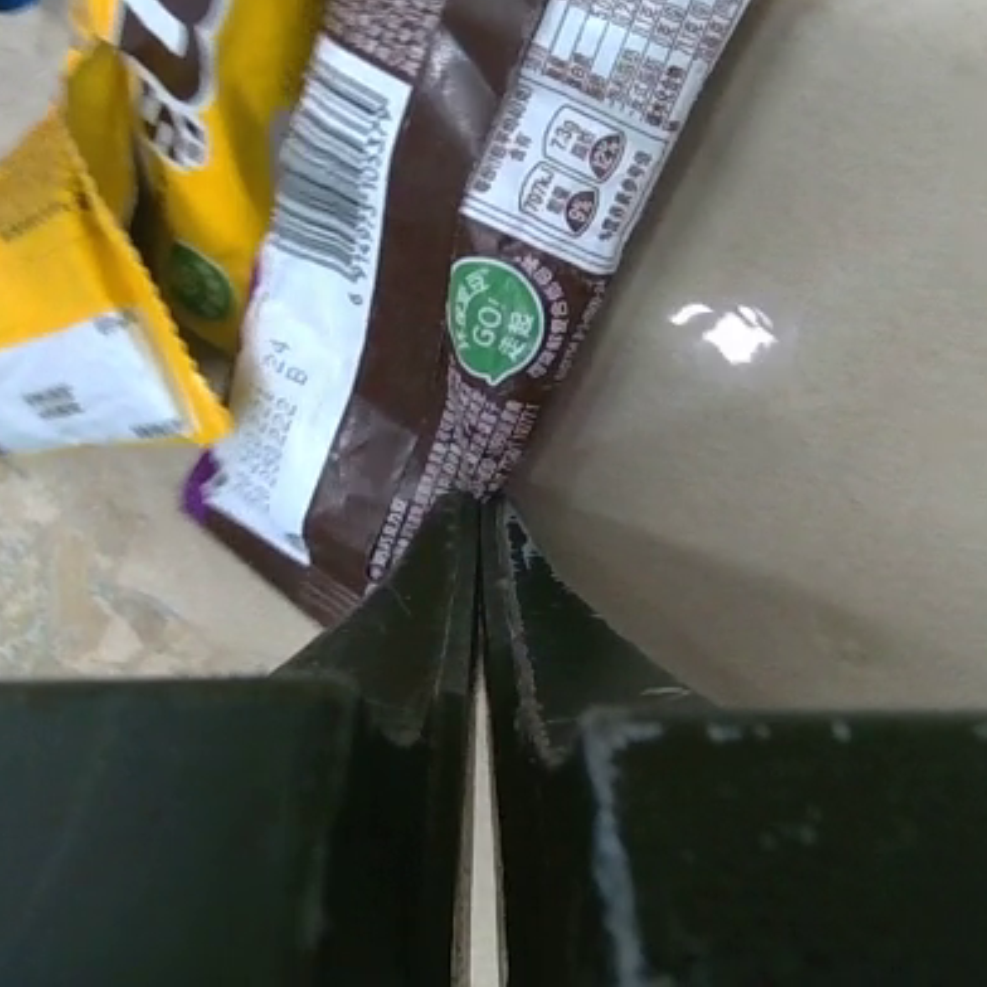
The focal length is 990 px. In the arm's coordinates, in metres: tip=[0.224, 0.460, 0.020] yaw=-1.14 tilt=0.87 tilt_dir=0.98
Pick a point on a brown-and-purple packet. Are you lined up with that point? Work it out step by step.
Brown-and-purple packet: at (535, 16)
Where the gripper would land, going straight down: (507, 505)
Offset right in the image ≈ 0.017 m
Offset up in the image ≈ 0.068 m
Image right, in the arm's axes = (cos(yaw), sin(yaw)) = (cos(-1.14), sin(-1.14)) = (0.418, -0.909)
Image up, in the arm's axes = (-sin(yaw), cos(yaw)) = (0.909, 0.418)
Move = offset right × image right + offset up × image up = 0.017 × (0.418, -0.909) + 0.068 × (0.909, 0.418) = (0.069, 0.013) m
Goal = tip + move = (0.224, 0.460) + (0.069, 0.013) = (0.293, 0.473) m
Distance to move = √(0.069² + 0.013²) = 0.070 m
Lined up (within 0.02 m)? 0.070 ≥ 0.02, so no
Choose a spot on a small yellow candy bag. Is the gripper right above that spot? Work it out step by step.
Small yellow candy bag: at (8, 326)
Where the gripper would land, going straight down: (507, 505)
Offset right in the image ≈ -0.080 m
Offset up in the image ≈ 0.027 m
Image right, in the arm's axes = (cos(yaw), sin(yaw)) = (cos(-1.14), sin(-1.14)) = (0.418, -0.909)
Image up, in the arm's axes = (-sin(yaw), cos(yaw)) = (0.909, 0.418)
Move = offset right × image right + offset up × image up = -0.080 × (0.418, -0.909) + 0.027 × (0.909, 0.418) = (-0.009, 0.084) m
Goal = tip + move = (0.224, 0.460) + (-0.009, 0.084) = (0.215, 0.544) m
Distance to move = √((-0.009)² + 0.084²) = 0.084 m
Lined up (within 0.02 m)? 0.084 ≥ 0.02, so no
